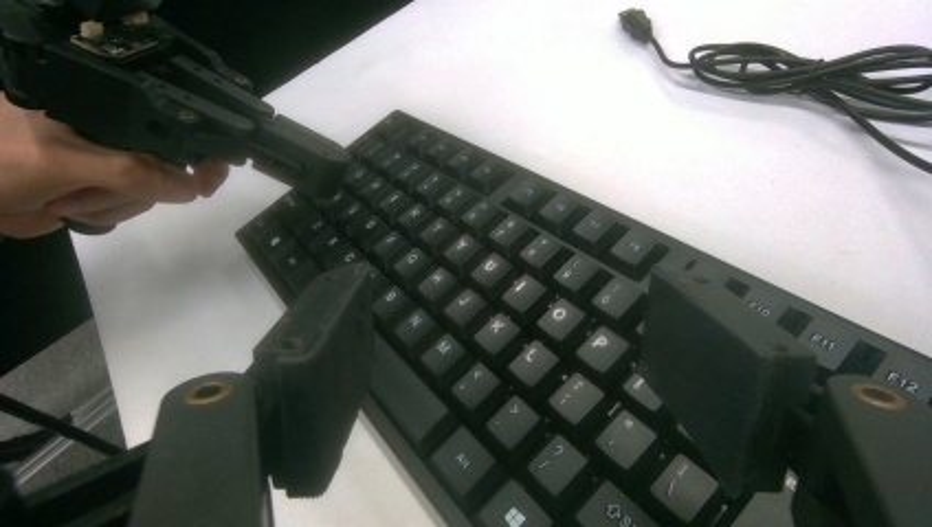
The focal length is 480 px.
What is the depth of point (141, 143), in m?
0.19
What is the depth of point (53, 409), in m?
1.17
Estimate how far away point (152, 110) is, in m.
0.18
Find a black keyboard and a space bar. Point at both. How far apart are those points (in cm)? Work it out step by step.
Black keyboard: pixel (535, 438), depth ≈ 15.0 cm
Space bar: pixel (423, 418), depth ≈ 16.5 cm
Gap across the image ≈ 3.7 cm
Depth gap = 16.5 - 15.0 = 1.5 cm
Straight-line distance = √(gap across the image² + depth gap²) = √(3.7² + 1.5²) = 4.0 cm
